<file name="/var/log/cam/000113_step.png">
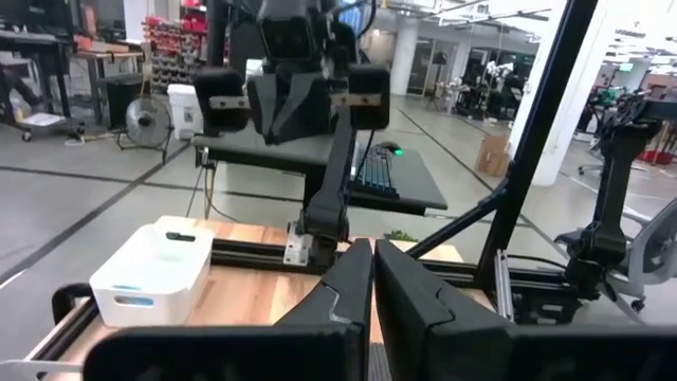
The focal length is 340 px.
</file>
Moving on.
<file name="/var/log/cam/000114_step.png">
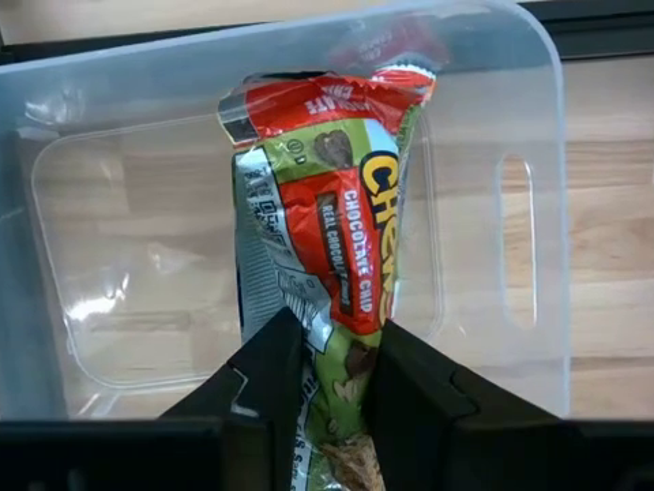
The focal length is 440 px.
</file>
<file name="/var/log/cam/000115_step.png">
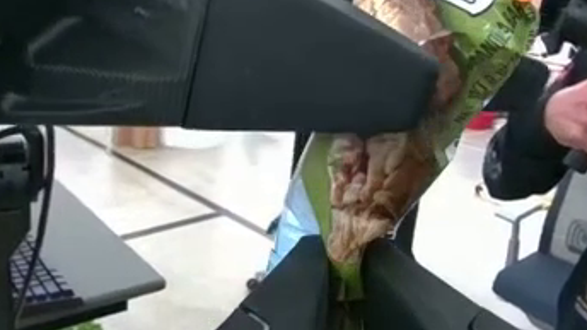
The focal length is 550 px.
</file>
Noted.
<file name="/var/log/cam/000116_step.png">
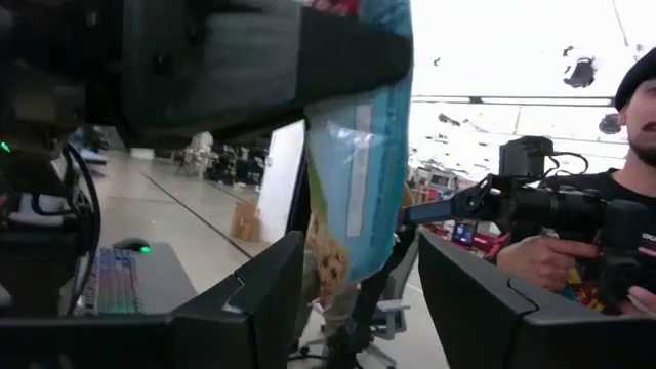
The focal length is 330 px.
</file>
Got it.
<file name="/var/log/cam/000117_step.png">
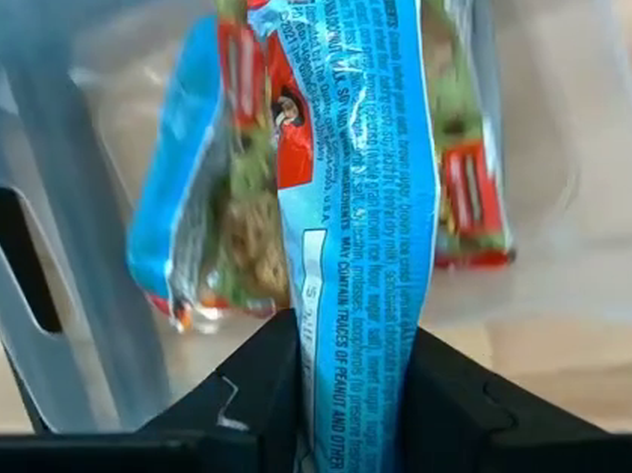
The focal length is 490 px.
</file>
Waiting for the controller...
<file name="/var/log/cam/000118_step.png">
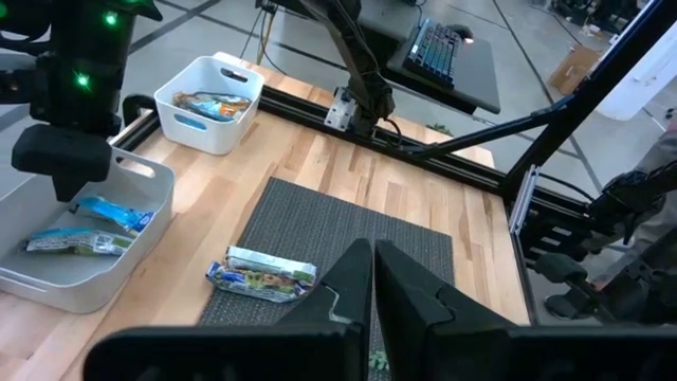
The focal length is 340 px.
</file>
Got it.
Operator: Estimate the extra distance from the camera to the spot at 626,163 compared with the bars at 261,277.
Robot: 8.4 feet
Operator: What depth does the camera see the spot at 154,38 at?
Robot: 7.9 feet
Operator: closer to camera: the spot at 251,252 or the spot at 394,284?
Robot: the spot at 394,284
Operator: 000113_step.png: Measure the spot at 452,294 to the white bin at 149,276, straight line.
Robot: 2.3 feet
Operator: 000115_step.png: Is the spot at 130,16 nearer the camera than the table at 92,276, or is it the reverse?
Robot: the spot at 130,16
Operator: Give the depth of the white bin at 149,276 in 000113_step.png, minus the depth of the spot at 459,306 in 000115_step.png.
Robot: 1.9 feet
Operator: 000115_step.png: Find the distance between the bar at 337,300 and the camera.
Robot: 0.3 feet
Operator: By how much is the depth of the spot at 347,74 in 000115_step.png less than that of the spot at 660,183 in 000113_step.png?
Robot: 13.6 feet
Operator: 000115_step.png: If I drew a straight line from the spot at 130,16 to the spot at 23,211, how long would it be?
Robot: 1.3 feet
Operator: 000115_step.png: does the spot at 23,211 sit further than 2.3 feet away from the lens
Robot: no
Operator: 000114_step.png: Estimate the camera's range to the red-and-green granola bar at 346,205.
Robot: 0.3 feet
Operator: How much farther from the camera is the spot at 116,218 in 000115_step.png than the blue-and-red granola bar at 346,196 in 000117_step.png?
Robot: 10.3 feet
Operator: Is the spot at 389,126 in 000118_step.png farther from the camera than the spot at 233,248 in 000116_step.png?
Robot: no
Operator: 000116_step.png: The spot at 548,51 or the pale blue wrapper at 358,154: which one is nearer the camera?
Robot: the pale blue wrapper at 358,154
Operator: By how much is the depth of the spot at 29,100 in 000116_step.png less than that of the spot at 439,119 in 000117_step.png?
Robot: 0.2 feet
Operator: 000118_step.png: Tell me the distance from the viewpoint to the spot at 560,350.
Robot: 0.1 feet
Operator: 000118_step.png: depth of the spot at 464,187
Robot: 2.5 feet
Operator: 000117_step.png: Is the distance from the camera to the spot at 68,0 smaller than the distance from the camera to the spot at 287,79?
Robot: no
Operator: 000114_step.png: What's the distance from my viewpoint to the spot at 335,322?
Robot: 0.3 feet
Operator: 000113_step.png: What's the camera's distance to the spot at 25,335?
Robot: 4.7 feet
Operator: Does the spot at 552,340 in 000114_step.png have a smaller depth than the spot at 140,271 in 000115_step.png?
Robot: yes
